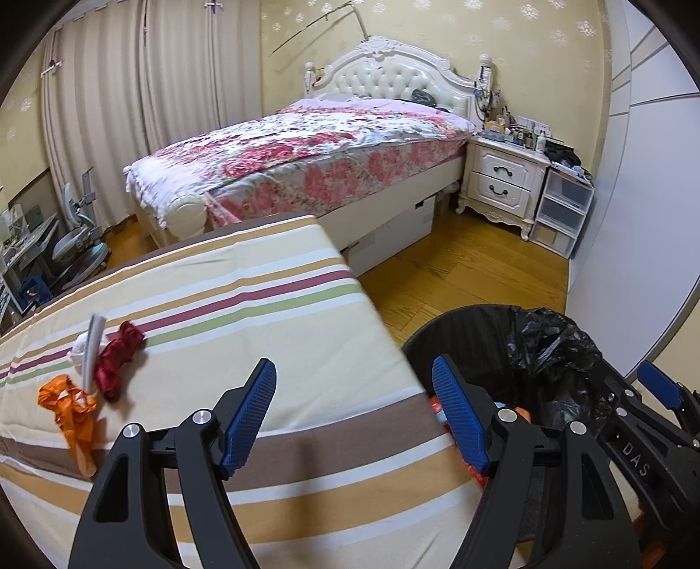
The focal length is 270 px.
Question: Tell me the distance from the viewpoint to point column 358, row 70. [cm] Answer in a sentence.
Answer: The z-distance from the camera to point column 358, row 70 is 178cm.

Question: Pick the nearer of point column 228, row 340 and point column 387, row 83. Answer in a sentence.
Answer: In the comparison between point column 228, row 340 and point column 387, row 83, the closer to the camera is point column 228, row 340.

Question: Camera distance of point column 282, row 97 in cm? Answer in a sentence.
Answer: The distance between the lens and point column 282, row 97 is 250cm.

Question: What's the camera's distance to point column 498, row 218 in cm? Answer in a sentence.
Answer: From the lens, point column 498, row 218 is about 151cm away.

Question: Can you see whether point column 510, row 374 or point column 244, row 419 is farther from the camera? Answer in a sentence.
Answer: Of point column 510, row 374 and point column 244, row 419, the camera is farther from point column 510, row 374.

